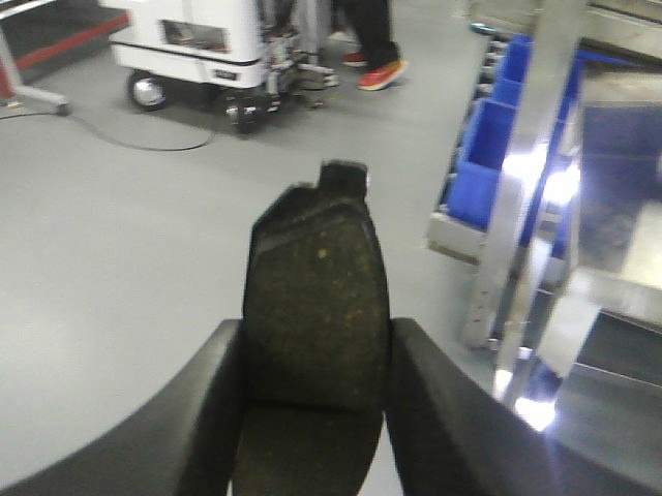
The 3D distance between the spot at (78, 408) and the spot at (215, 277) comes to 503 mm.
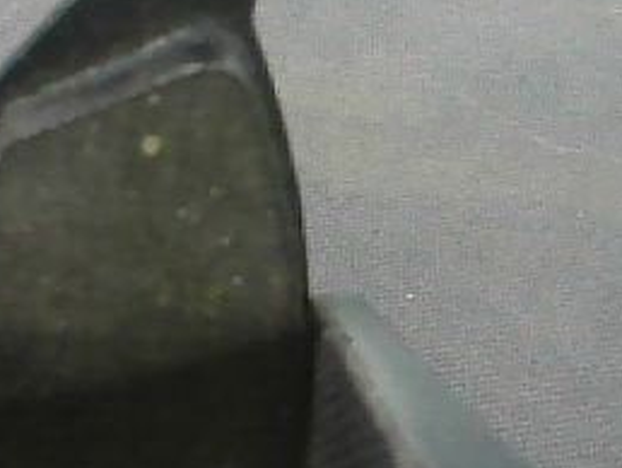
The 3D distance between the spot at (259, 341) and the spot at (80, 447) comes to 21 mm.
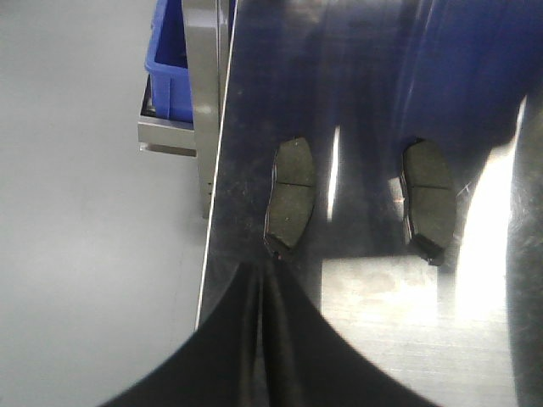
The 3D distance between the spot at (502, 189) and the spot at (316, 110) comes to 170 mm.
